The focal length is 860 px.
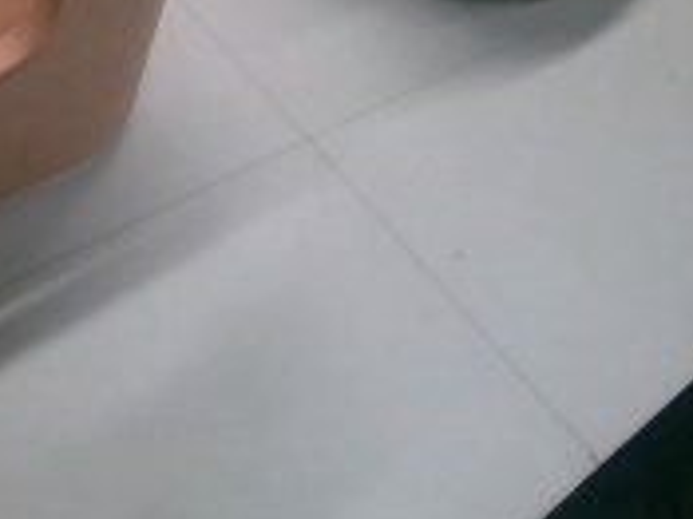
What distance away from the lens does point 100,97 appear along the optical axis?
0.593ft

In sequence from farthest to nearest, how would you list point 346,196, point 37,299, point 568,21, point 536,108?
point 568,21, point 536,108, point 346,196, point 37,299

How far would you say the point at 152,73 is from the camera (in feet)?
0.74

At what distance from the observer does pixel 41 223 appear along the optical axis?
0.19 meters

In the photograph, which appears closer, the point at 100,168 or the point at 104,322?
the point at 104,322

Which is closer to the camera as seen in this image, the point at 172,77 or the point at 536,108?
the point at 172,77

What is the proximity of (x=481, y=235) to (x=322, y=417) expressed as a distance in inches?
2.85

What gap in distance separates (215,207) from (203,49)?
5.5 cm

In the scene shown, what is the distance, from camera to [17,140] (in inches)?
6.72

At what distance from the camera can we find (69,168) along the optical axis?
0.651 feet

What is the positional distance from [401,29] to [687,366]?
0.12 m

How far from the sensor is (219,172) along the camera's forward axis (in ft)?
0.70

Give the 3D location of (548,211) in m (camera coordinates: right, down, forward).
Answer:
(0.053, -0.012, 0.242)

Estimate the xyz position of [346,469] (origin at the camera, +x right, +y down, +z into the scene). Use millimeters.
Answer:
(0, 44, 178)

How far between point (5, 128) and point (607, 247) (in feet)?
0.52

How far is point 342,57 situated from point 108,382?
0.12 meters

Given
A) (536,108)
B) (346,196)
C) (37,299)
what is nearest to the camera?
(37,299)

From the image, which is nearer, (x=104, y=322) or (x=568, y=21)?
(x=104, y=322)

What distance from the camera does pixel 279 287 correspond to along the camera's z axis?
199mm

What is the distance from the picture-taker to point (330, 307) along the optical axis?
0.659ft

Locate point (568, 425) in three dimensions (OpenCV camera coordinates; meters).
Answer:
(0.050, 0.039, 0.204)

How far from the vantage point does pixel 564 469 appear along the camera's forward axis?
0.20 m

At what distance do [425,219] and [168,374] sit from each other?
0.273ft
